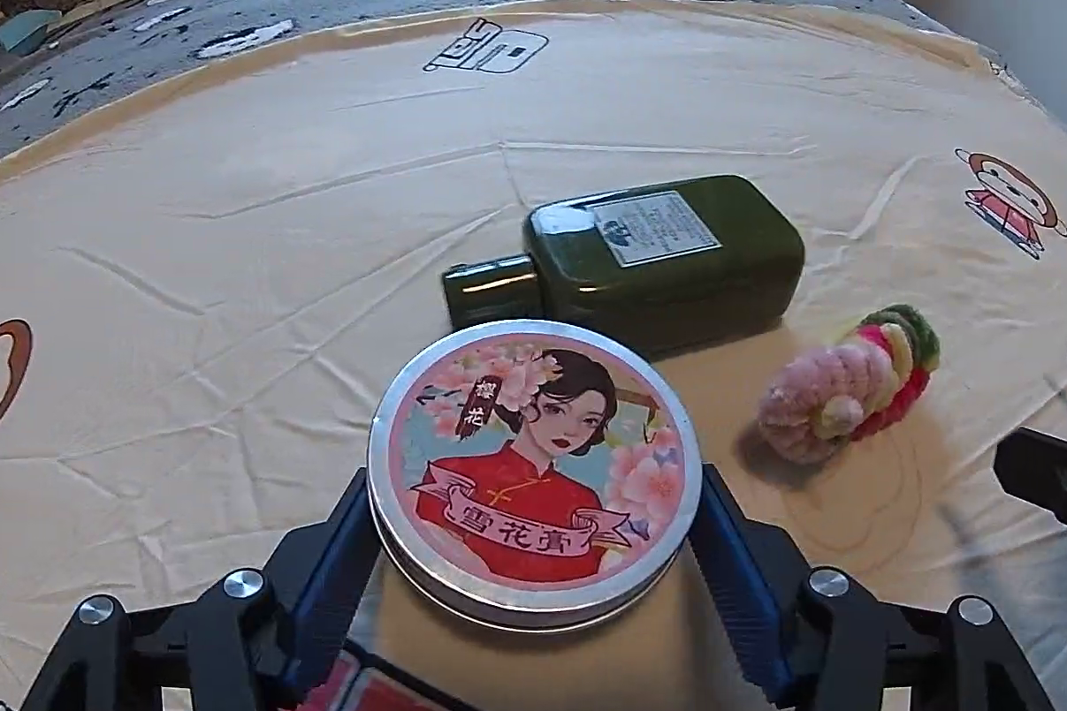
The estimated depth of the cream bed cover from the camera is 7.6 inches.
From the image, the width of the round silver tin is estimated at 2.6 inches.
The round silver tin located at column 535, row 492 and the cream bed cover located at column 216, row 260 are 6.7 inches apart.
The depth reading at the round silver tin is 3.9 inches.
